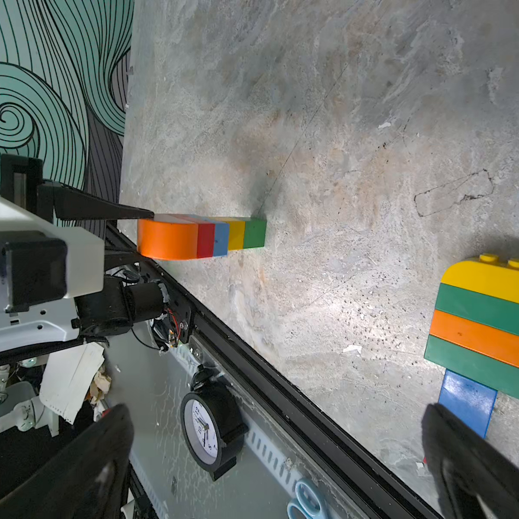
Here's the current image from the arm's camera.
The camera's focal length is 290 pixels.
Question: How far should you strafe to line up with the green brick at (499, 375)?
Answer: Roughly 151 mm to the right for the green brick at (499, 375).

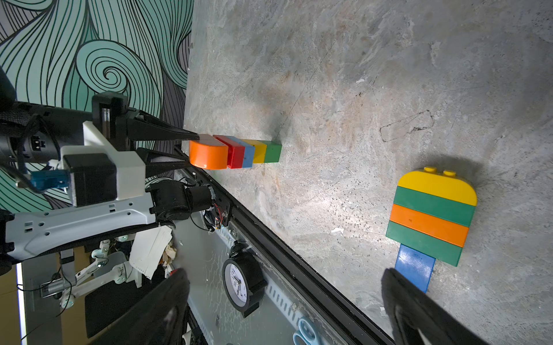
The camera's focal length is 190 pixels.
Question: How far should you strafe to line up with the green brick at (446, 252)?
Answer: Roughly 158 mm to the right for the green brick at (446, 252).

